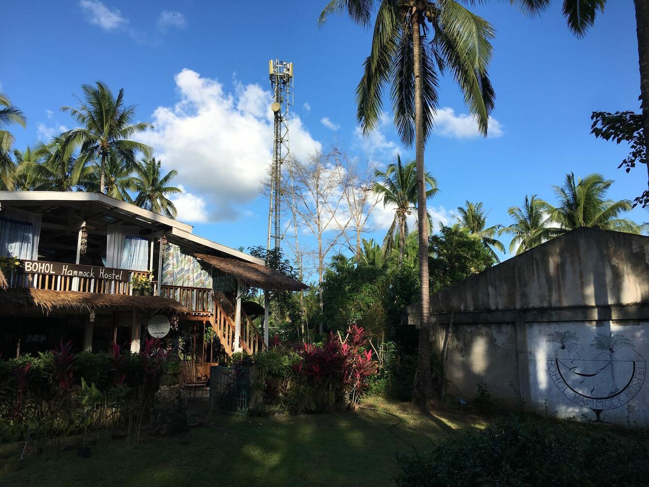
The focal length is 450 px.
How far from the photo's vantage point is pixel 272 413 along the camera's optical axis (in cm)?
1038

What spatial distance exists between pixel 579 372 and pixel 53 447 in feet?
34.6

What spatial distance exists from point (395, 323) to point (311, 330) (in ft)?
34.4

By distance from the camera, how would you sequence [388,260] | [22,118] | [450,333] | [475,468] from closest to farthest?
[475,468], [450,333], [22,118], [388,260]

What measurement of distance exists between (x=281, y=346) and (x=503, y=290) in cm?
601

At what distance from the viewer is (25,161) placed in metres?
30.5

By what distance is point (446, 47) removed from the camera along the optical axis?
13883mm

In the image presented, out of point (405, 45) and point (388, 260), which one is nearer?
point (405, 45)

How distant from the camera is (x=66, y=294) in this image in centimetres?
1201

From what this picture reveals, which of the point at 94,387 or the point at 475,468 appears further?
the point at 94,387

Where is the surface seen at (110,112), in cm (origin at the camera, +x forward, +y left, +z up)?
(2711, 1289, 788)

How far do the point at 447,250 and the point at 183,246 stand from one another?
11567 mm

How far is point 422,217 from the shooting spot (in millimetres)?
12594

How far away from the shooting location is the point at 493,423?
422cm

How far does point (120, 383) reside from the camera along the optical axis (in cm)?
846

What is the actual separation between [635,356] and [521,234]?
88.6 ft

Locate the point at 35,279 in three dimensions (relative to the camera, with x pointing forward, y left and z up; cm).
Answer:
(1210, 777, -98)

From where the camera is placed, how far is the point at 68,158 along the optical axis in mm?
28656

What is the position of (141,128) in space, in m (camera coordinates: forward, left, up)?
(28.89, 11.73, 7.40)

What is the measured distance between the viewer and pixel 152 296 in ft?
45.7

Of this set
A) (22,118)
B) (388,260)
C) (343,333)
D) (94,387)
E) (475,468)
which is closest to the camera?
(475,468)

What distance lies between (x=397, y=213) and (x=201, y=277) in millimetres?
16313

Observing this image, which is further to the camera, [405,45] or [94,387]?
[405,45]
